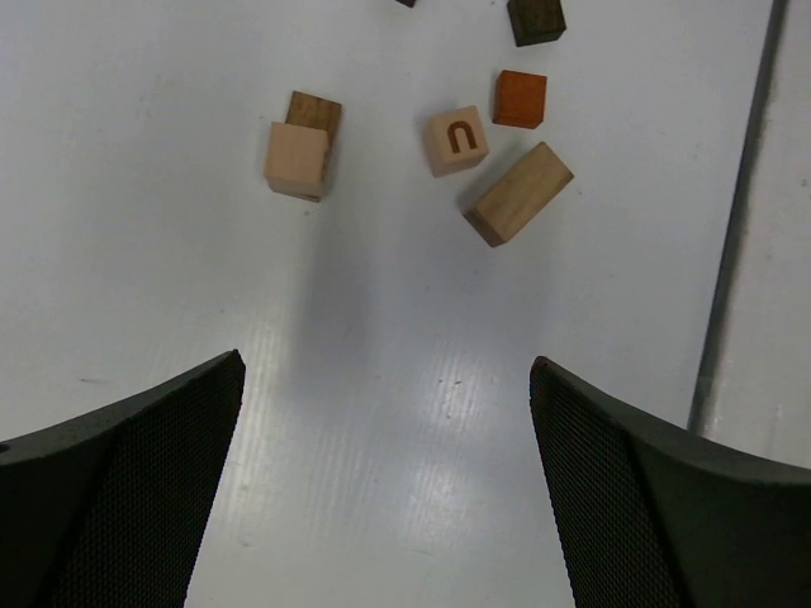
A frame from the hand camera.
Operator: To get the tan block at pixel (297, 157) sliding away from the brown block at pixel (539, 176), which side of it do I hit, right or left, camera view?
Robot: right
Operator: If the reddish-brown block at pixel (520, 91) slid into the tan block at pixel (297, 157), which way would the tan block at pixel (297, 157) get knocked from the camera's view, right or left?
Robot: left
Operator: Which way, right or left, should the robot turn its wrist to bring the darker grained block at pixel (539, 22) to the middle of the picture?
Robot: right
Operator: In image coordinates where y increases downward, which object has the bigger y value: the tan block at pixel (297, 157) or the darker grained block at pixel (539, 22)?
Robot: the tan block
